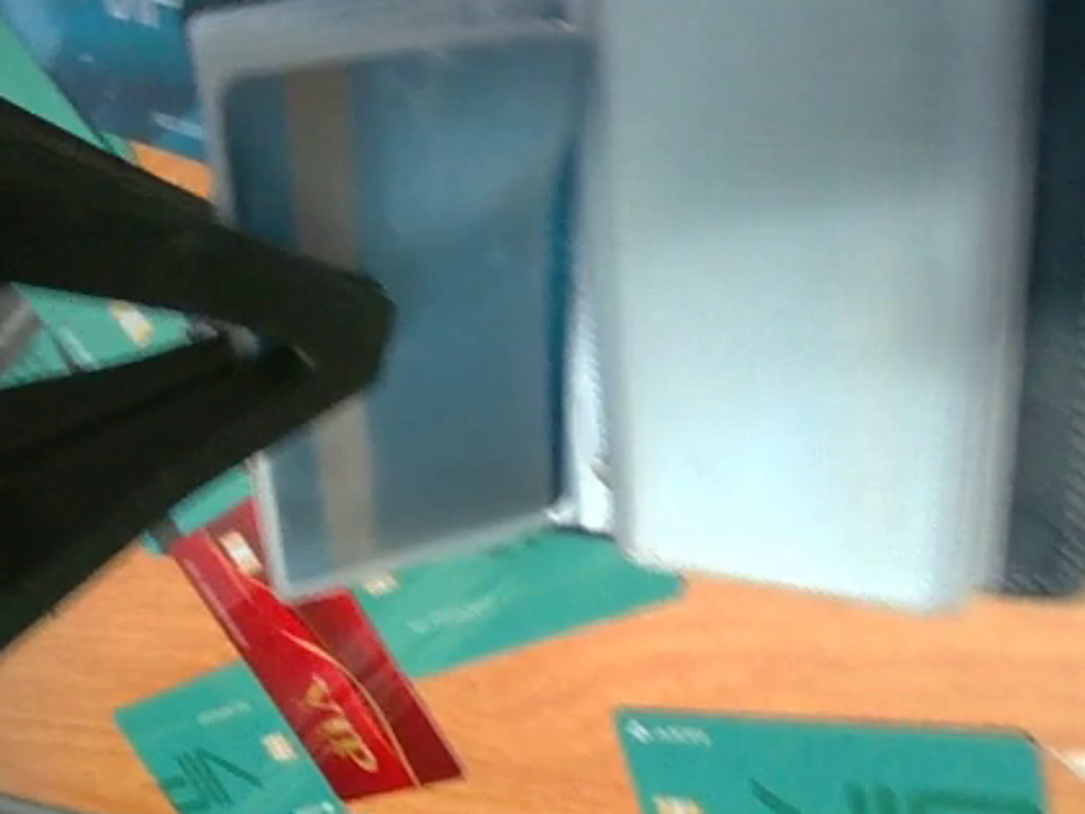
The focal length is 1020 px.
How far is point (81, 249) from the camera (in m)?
0.099
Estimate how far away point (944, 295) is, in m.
0.134
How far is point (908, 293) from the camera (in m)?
0.136
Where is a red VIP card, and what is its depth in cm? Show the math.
Pixel: (319, 657)
Edges: (223, 518), (407, 787)
Apparent size = sqrt((407 - 223)**2 + (787 - 518)**2) = 326 px
True size ~ 8.3 cm
Depth = focal length * true size / apparent size = 1020 * 8.3 / 326 = 26.0 cm
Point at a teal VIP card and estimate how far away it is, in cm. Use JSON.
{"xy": [215, 745], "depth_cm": 30.3}
